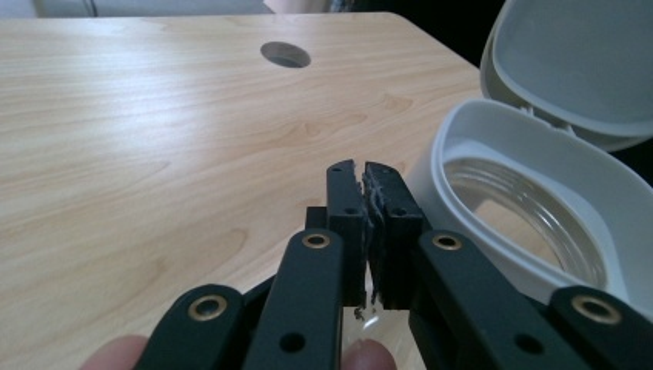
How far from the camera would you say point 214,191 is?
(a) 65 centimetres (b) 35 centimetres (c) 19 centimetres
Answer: c
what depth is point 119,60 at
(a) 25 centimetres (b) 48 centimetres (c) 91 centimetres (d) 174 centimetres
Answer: a
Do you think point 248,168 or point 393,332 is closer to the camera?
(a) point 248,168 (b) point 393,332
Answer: b
